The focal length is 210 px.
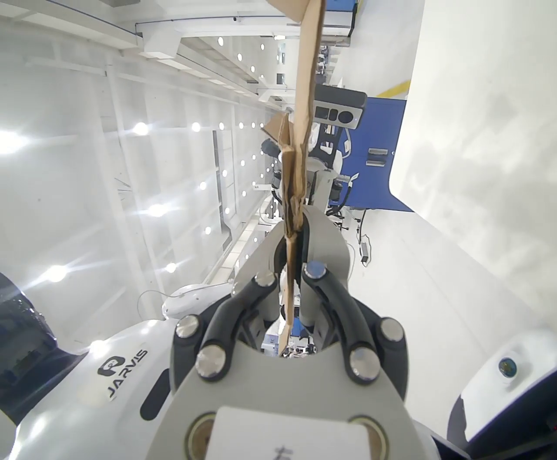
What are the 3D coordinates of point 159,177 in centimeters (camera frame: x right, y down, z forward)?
(-255.6, -89.1, 409.7)

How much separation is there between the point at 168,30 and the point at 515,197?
5091 millimetres

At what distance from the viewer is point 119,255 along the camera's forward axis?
11.094 ft

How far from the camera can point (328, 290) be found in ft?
0.261

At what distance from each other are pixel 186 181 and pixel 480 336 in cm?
525.9

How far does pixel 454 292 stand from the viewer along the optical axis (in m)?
1.227

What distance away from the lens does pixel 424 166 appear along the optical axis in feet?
1.474

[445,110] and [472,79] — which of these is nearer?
[472,79]

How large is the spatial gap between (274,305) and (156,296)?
5028 mm

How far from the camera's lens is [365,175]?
3.947 ft

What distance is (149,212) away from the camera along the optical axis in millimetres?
3896

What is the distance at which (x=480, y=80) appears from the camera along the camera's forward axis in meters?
0.307

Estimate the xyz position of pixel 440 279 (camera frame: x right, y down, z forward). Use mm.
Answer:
(1016, 383, 1372)

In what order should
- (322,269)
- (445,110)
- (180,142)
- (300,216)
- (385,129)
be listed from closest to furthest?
1. (322,269)
2. (300,216)
3. (445,110)
4. (385,129)
5. (180,142)

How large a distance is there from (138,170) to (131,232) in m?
1.120

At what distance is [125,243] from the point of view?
11.382 ft

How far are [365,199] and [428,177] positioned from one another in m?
0.836

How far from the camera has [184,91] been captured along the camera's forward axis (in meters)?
4.611

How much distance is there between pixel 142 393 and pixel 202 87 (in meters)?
6.468

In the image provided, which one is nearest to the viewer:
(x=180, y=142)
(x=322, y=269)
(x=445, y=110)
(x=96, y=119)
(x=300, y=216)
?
(x=322, y=269)

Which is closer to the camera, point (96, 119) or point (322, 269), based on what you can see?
point (322, 269)

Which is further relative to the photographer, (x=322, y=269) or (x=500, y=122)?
(x=500, y=122)

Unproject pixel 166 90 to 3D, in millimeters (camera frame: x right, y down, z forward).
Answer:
(-2505, -2708, 4134)
